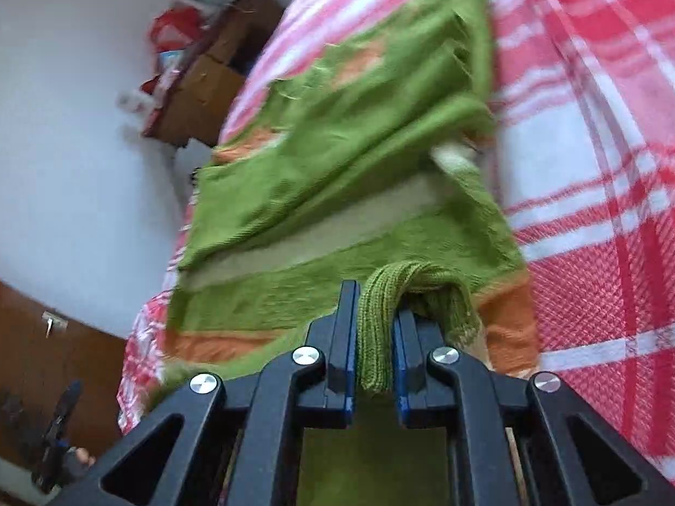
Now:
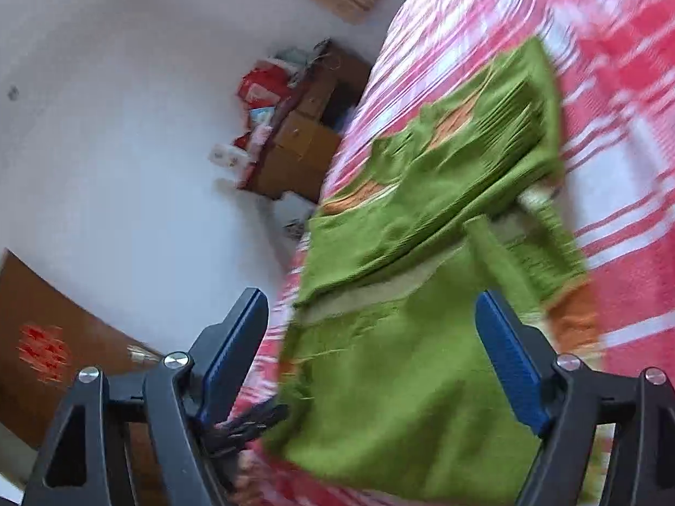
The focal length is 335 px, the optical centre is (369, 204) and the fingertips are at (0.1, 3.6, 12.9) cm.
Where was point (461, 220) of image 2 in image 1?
[354, 176]
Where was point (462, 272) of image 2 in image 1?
[355, 245]
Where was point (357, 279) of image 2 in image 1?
[239, 242]
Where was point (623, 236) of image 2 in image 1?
[574, 223]
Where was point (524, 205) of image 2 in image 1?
[437, 164]
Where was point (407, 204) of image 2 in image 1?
[297, 156]
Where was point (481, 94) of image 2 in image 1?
[397, 32]
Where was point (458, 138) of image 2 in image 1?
[364, 80]
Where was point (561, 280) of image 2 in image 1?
[488, 276]
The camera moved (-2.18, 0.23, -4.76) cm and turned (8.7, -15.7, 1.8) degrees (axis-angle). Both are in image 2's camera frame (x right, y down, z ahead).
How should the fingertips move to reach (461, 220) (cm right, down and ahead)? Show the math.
In image 1: (354, 176)
Lens distortion: too large to triangulate
Depth ≈ 22.8 cm
Right of the camera = (x − centre x) × depth ÷ focal length = (461 − 369) × 22.8 ÷ 335 = 6.3 cm
Down from the camera = (y − centre y) × depth ÷ focal length = (220 − 204) × 22.8 ÷ 335 = 1.1 cm
Offset = (right, down, depth) − fingertips = (6.3, 1.1, 22.8) − (0.1, 3.6, 12.9) = (6.2, -2.5, 9.9) cm
Between the fingers? no
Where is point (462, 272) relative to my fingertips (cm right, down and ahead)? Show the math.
In image 1: (355, 245)
Lens distortion: too large to triangulate
Depth ≈ 20.3 cm
Right of the camera ≈ 5.9 cm
Down from the camera ≈ 4.3 cm
Offset = (right, down, depth) − fingertips = (5.9, 4.3, 20.3) − (0.1, 3.6, 12.9) = (5.8, 0.7, 7.4) cm
Between the fingers? no
